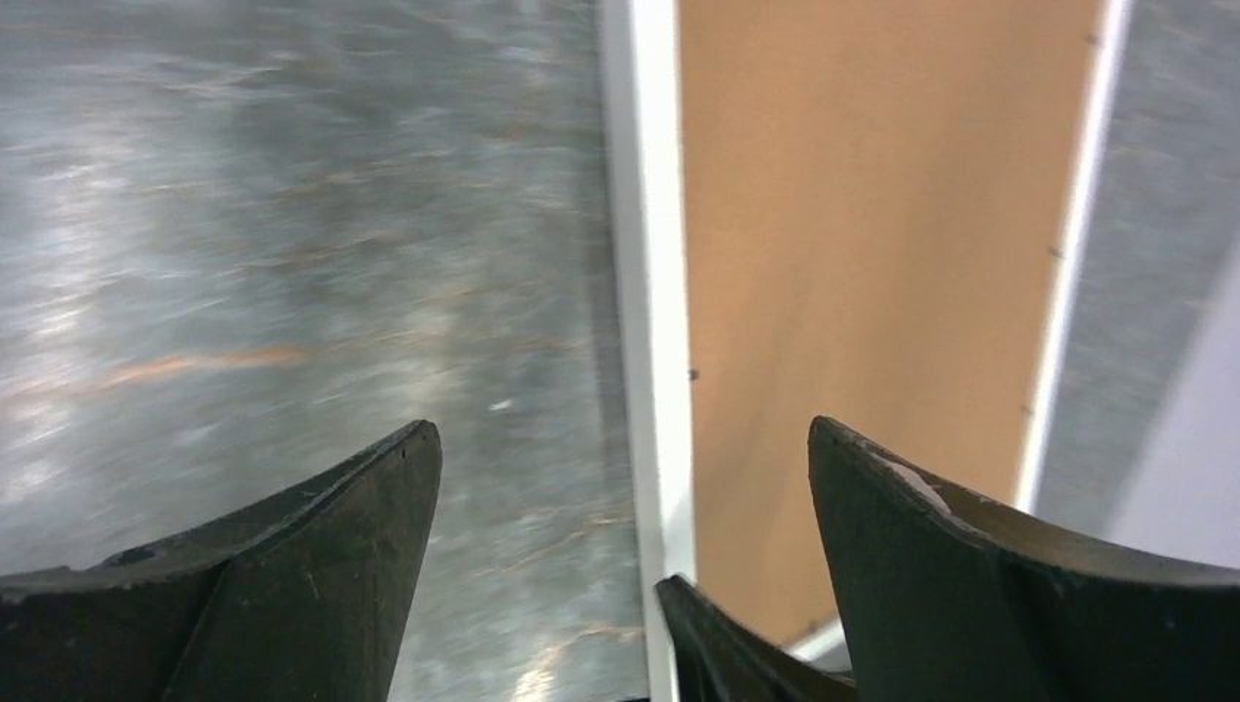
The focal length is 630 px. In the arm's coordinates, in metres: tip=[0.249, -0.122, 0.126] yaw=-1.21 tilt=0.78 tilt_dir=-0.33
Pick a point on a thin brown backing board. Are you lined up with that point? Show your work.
Thin brown backing board: at (885, 113)
Going straight down, the gripper lands at: (459, 323)
Offset right in the image ≈ 0.212 m
Offset up in the image ≈ 0.080 m
Image right, in the arm's axes = (cos(yaw), sin(yaw)) = (cos(-1.21), sin(-1.21)) = (0.353, -0.936)
Image up, in the arm's axes = (-sin(yaw), cos(yaw)) = (0.936, 0.353)
Move = offset right * image right + offset up * image up = 0.212 * (0.353, -0.936) + 0.080 * (0.936, 0.353) = (0.150, -0.170) m
Target = tip + move = (0.249, -0.122) + (0.150, -0.170) = (0.399, -0.292) m
Distance to move = sqrt(0.150^2 + (-0.170)^2) = 0.227 m
Lined up (within 0.02 m)? 0.227 >= 0.02, so no
